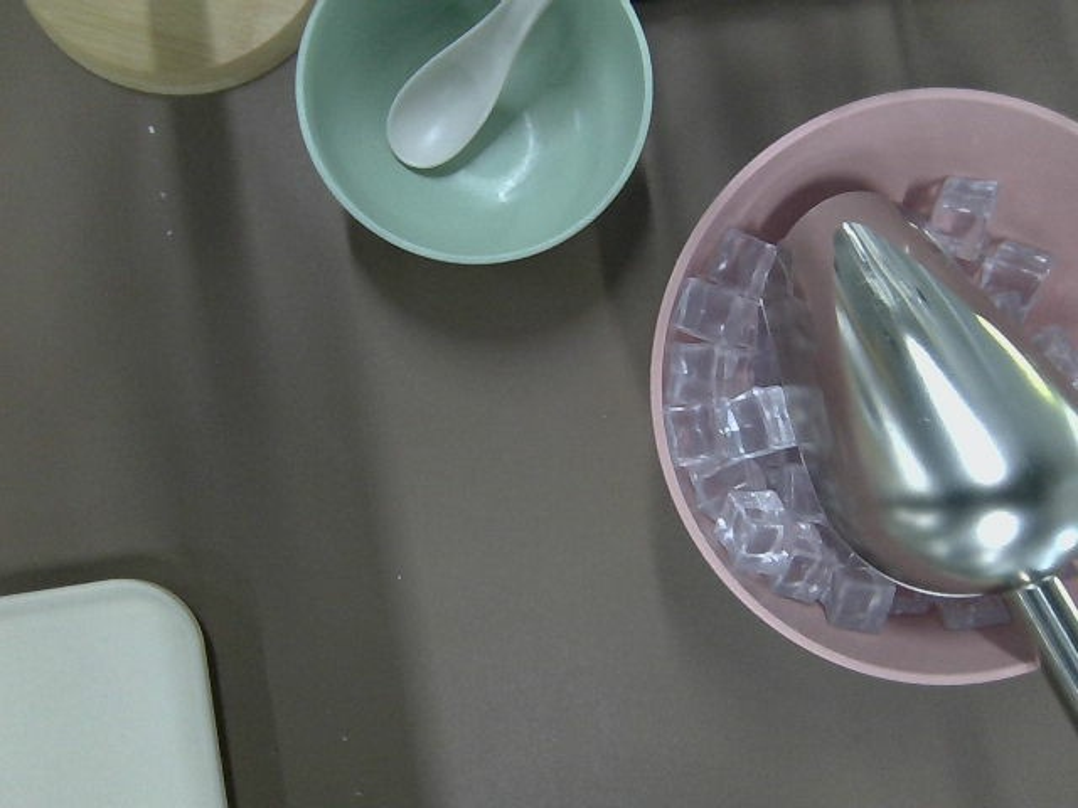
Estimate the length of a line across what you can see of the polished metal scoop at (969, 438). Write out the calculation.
Real size: about 8.9 cm
Endpoints: (855, 550), (1047, 363)
Size in the image = sqrt((1047 - 855)^2 + (550 - 363)^2) = 268 px
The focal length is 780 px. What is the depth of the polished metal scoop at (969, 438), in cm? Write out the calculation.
Depth = focal length * real size / size in the image = 780 * 8.9 / 268 = 25.9 cm
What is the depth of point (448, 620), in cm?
34.7
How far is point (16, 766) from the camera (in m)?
0.340
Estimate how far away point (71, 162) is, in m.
0.345
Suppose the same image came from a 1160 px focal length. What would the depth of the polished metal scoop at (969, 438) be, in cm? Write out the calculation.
Depth = focal length * real size / size in the image = 1160 * 8.9 / 268 = 38.5 cm
